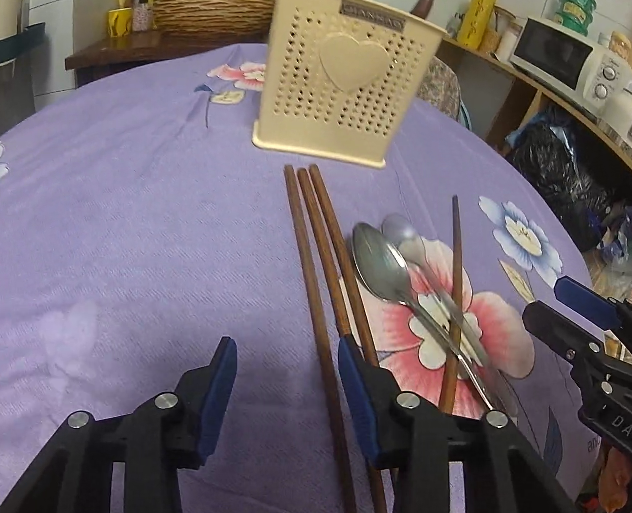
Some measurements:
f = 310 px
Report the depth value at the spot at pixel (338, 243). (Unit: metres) About 0.201 metres.
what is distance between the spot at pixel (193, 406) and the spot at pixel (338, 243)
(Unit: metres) About 0.146 metres.
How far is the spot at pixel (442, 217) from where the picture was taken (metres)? About 0.268 metres.
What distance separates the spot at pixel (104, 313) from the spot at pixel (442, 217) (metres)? About 0.274 metres.
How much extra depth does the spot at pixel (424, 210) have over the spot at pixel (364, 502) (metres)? About 0.164 metres.
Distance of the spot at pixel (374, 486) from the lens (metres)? About 0.108 metres.
